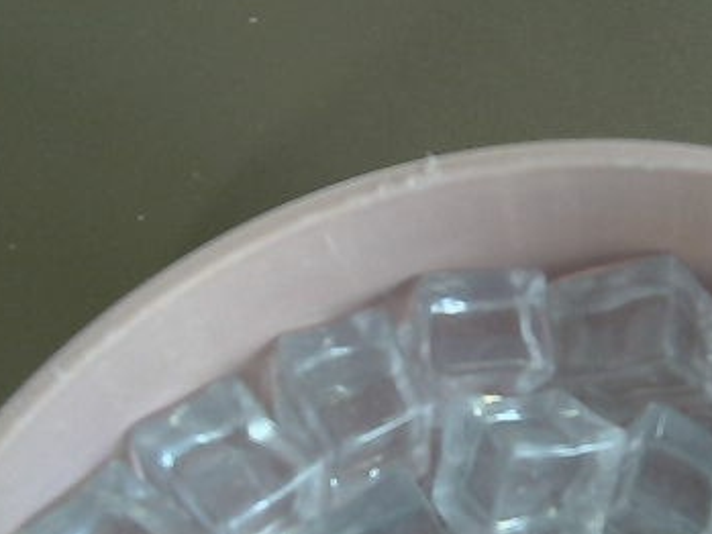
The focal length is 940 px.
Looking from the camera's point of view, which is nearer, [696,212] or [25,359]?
[696,212]

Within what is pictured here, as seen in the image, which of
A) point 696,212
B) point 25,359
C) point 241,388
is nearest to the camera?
point 696,212

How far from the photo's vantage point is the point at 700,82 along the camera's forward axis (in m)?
0.226

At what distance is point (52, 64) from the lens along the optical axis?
0.773 ft

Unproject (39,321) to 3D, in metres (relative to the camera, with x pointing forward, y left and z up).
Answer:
(0.224, 0.071, -0.013)

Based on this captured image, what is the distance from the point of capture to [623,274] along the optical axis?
0.489 ft

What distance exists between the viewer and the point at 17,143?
9.15 inches

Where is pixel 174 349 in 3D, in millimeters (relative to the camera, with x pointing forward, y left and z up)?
(132, 25, -11)

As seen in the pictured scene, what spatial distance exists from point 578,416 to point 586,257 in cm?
2.6

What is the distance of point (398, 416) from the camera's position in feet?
0.500

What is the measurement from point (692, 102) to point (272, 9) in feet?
0.339

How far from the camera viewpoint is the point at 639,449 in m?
0.149

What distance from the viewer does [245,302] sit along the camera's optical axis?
0.134 metres

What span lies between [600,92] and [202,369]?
5.11 inches

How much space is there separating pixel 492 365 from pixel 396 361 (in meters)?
0.016

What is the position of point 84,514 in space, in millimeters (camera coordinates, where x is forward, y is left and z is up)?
(139, 39, -36)

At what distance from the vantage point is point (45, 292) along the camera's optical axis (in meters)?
0.225

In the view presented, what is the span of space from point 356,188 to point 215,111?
0.117 metres

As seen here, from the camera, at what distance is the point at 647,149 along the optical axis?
0.398 feet

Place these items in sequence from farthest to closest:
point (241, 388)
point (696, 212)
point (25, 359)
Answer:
point (25, 359)
point (241, 388)
point (696, 212)

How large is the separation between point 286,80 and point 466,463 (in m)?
0.115

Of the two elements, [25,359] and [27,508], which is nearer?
[27,508]
